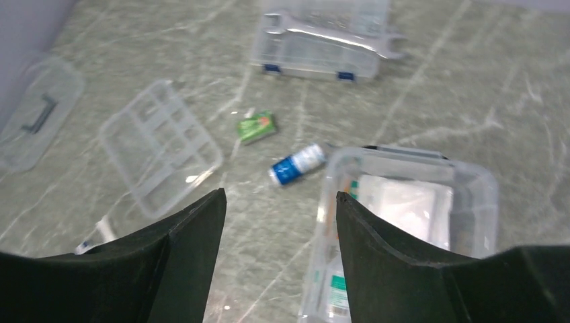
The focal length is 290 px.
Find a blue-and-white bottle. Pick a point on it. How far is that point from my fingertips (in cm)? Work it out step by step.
Where the fingertips would meet: at (279, 196), depth ~ 14.9 cm
Blue-and-white bottle: at (298, 163), depth ~ 41.7 cm
Ahead = object depth - fingertip depth = 41.7 - 14.9 = 26.8 cm
Right of the fingertips ~ 1.7 cm
Down from the fingertips ~ -1.3 cm
Total distance = sqrt(ahead**2 + right**2 + down**2) = sqrt(26.8**2 + 1.7**2 + (-1.3)**2) = 26.9 cm
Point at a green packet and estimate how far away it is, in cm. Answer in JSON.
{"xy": [255, 127], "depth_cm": 45.9}
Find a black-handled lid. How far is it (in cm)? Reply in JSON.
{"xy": [36, 118], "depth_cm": 58.6}
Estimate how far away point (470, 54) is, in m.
0.437
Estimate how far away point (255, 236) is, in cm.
43.5
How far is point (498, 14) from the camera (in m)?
0.443
